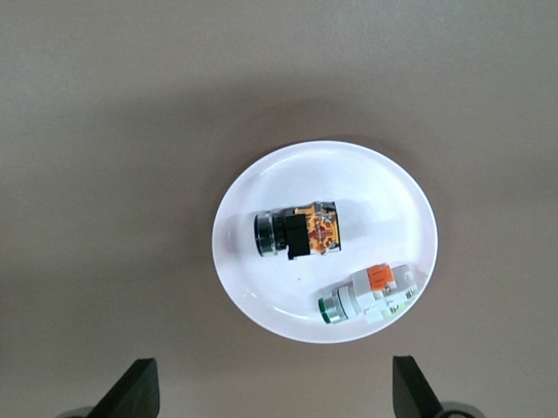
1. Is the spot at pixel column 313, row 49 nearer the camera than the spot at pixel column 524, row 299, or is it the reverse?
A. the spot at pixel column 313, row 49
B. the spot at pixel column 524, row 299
A. the spot at pixel column 313, row 49
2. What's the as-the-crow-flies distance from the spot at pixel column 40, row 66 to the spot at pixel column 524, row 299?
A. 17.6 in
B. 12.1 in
A. 17.6 in
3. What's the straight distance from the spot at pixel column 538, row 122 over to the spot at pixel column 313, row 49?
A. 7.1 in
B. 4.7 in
A. 7.1 in
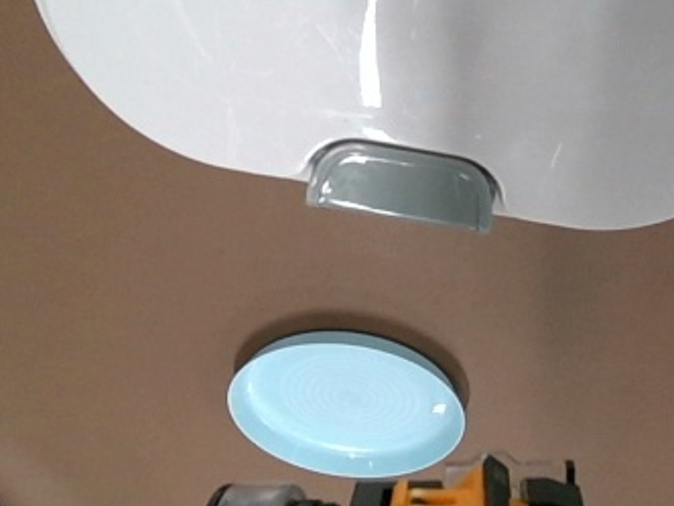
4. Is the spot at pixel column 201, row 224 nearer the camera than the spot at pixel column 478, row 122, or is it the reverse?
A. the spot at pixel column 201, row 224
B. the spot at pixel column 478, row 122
B. the spot at pixel column 478, row 122
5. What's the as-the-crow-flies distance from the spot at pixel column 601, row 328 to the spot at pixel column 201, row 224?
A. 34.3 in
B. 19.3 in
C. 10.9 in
C. 10.9 in
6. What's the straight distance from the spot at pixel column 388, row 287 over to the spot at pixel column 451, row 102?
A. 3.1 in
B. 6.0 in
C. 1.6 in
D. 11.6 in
D. 11.6 in
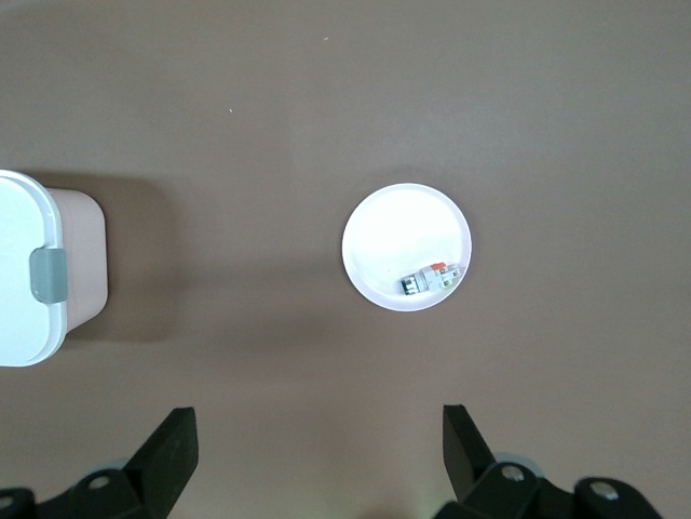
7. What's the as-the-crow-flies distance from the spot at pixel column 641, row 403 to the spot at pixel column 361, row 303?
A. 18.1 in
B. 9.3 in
A. 18.1 in
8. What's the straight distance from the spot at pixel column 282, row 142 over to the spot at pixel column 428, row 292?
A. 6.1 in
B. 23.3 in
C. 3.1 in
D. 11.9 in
D. 11.9 in
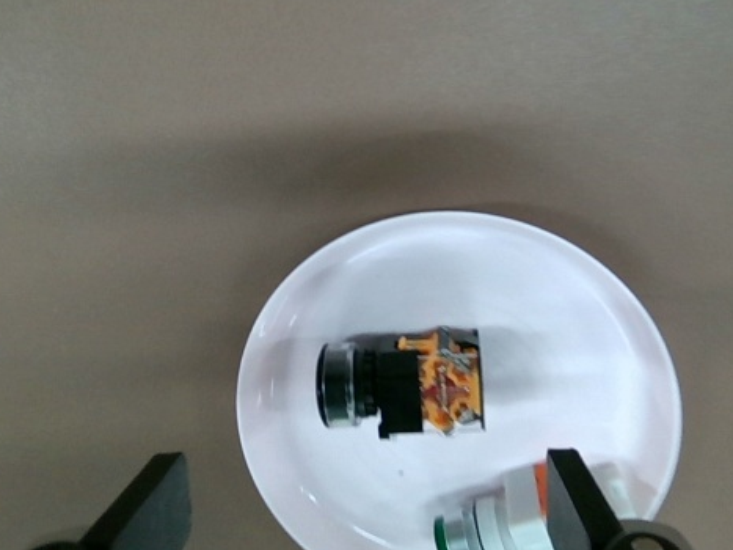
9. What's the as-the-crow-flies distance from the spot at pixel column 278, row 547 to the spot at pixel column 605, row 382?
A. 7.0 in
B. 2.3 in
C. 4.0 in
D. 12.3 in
A. 7.0 in
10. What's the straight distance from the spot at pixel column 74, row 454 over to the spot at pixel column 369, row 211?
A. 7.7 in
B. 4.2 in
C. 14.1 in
A. 7.7 in
